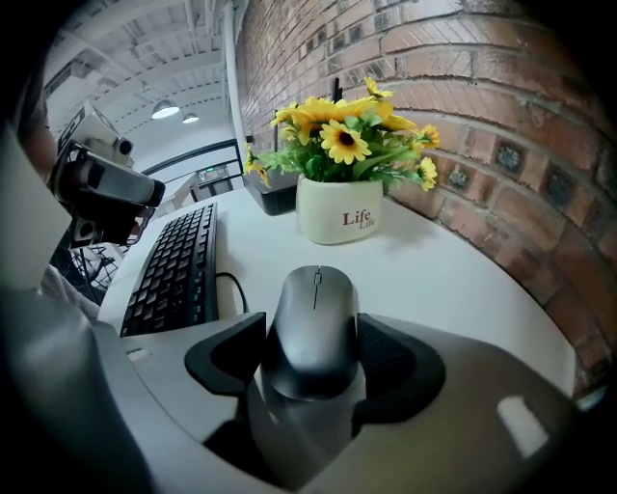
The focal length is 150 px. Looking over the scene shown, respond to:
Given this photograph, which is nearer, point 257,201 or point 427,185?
point 427,185

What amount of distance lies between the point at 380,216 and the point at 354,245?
5.7 cm

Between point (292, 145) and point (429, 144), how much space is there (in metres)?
0.184

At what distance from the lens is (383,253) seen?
6.66 inches

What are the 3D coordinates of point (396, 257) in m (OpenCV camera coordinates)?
(0.108, 0.017, 0.162)

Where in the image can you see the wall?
[463, 117]

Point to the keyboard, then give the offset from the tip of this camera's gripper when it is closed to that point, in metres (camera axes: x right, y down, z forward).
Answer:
[178, 265], offset (-0.142, -0.027, 0.027)

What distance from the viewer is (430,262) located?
5.86 inches

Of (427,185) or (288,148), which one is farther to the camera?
(288,148)

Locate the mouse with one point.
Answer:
(313, 323)

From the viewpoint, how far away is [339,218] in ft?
0.536

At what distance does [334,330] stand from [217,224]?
0.900 feet

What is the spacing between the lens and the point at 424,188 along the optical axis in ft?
0.426

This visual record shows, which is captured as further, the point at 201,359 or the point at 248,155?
the point at 248,155

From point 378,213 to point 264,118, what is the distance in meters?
1.139

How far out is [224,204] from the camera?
0.332 m

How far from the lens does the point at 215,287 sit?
0.121 metres

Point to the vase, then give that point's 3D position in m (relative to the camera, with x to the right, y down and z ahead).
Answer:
(339, 213), at (0.035, -0.034, 0.160)

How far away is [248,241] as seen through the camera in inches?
8.06

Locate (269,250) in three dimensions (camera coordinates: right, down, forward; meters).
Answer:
(-0.051, 0.009, 0.187)

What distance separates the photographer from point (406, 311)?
0.112m
